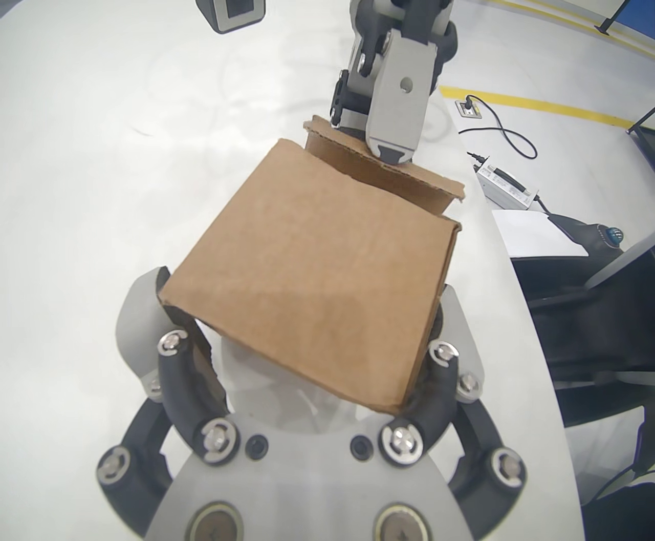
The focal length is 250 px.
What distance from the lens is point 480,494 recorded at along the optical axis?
0.185ft

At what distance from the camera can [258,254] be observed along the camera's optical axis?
0.08 metres

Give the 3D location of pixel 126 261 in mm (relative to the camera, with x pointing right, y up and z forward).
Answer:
(-124, 9, 158)

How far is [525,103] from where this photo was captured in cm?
129.3

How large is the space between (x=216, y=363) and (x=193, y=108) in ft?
0.74

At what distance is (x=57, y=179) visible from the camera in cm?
17.5

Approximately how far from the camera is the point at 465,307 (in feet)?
0.57

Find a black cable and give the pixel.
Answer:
(506,132)

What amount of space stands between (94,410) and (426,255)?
0.18 m

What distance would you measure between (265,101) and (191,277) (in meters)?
0.23

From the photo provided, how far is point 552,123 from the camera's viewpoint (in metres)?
1.25

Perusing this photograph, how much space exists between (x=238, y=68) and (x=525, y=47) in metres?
2.57

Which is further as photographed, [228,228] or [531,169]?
[531,169]

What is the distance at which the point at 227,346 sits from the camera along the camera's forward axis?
146 mm

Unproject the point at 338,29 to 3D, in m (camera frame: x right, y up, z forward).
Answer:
(0.034, 0.323, 0.304)

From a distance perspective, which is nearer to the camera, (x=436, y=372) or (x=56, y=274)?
(x=436, y=372)

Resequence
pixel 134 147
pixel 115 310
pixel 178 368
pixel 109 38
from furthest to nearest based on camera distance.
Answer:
pixel 109 38 > pixel 134 147 > pixel 115 310 > pixel 178 368

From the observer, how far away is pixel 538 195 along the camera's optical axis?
103.2 cm
